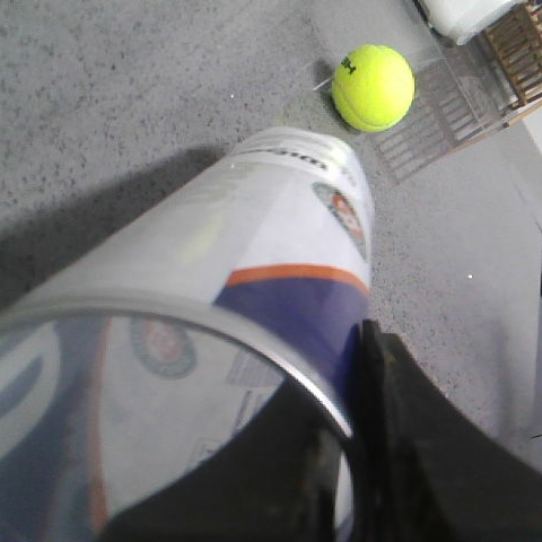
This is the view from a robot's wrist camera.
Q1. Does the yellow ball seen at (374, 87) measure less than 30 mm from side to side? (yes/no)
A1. No

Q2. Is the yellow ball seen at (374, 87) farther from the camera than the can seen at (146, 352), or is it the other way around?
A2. The yellow ball

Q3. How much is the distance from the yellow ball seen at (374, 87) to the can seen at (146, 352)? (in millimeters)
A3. About 323 mm

